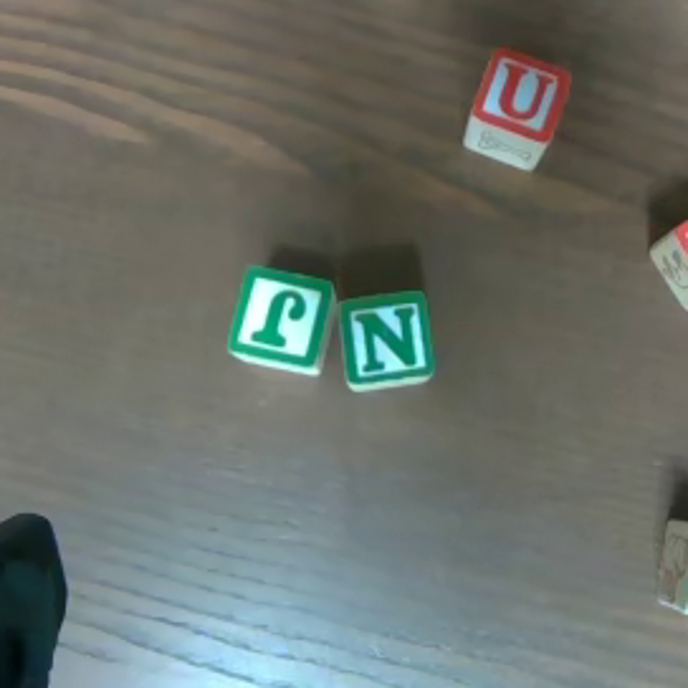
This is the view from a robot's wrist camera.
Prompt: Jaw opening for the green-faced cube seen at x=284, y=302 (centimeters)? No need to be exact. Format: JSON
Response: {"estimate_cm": 3}

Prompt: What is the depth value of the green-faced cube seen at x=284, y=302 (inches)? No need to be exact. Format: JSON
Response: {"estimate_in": 11}

